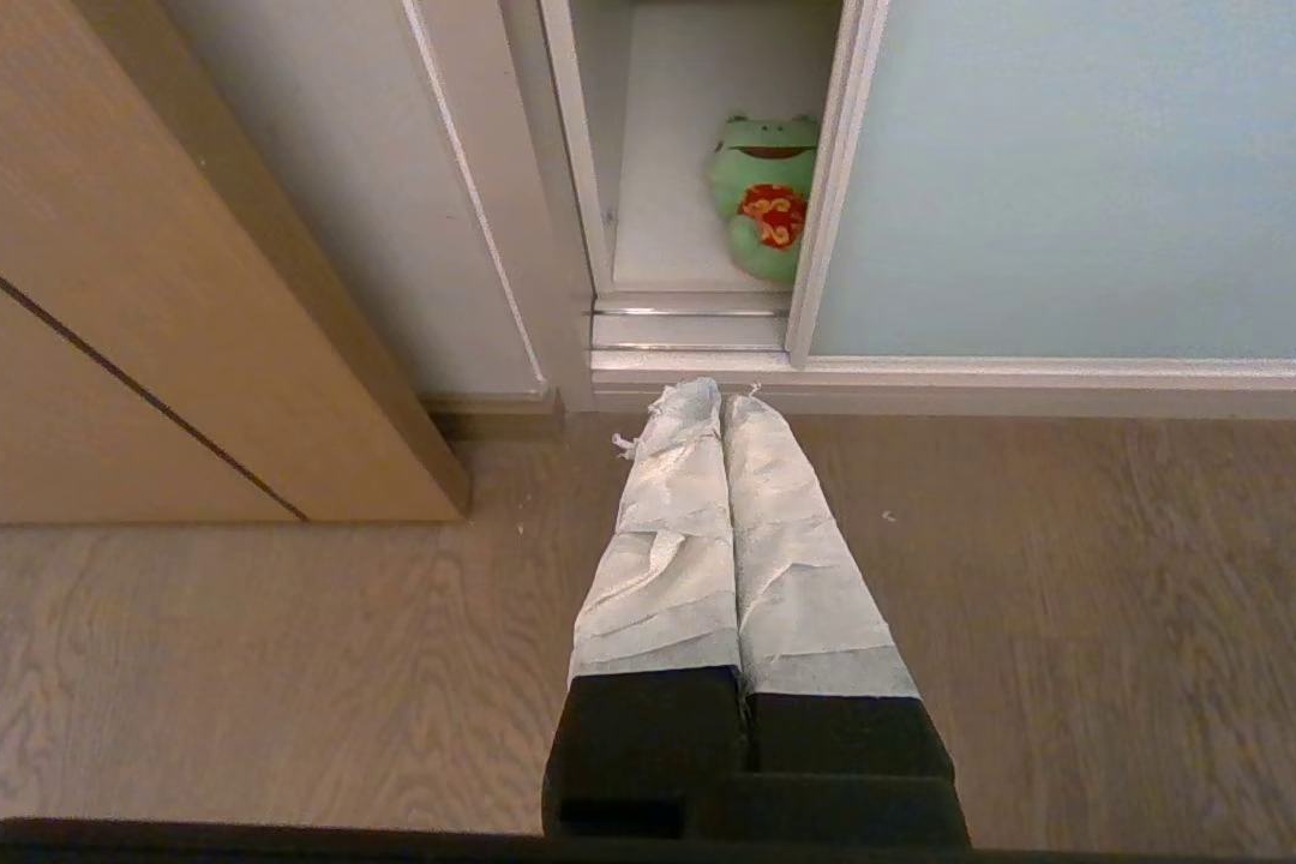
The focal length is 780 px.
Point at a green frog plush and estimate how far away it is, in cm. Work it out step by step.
Pixel: (763, 154)
Endpoints: (744, 270), (768, 120)
Size in pixels = √((768 − 744)² + (270 − 120)²) = 152 px
Actual size ≈ 15.5 cm
Depth = focal length × actual size ÷ size in pixels = 780 × 15.5 ÷ 152 = 79.5 cm
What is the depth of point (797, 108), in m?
0.880
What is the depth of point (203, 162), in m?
0.343
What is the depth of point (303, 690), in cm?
72.5
